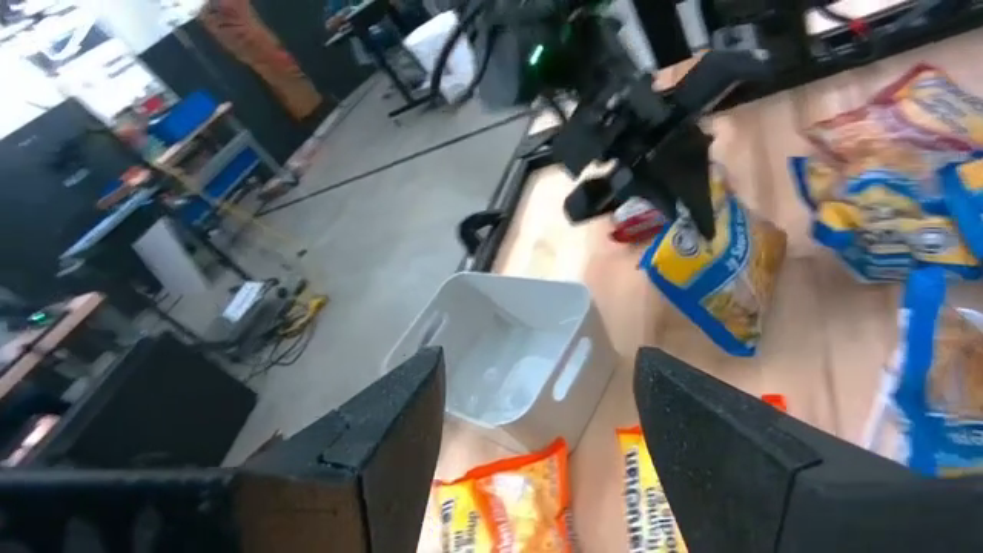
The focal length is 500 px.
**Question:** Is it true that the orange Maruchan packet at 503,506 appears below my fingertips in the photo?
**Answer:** Yes.

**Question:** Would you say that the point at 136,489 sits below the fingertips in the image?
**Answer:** Yes.

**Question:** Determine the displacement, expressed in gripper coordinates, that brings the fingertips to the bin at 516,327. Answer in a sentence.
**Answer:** The hand-frame displacement from the fingertips to the bin at 516,327 is 1.1 cm right, 17.8 cm down and 39.7 cm forward.

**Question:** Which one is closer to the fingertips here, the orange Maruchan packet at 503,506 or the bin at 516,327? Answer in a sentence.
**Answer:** Of the orange Maruchan packet at 503,506 and the bin at 516,327, the one closer to the gripper's fingertips is the orange Maruchan packet.

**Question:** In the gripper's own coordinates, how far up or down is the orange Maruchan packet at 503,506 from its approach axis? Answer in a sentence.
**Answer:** The TCP, moving up or down in the tool frame to center on the orange Maruchan packet at 503,506, needs to go 23.1 cm down.

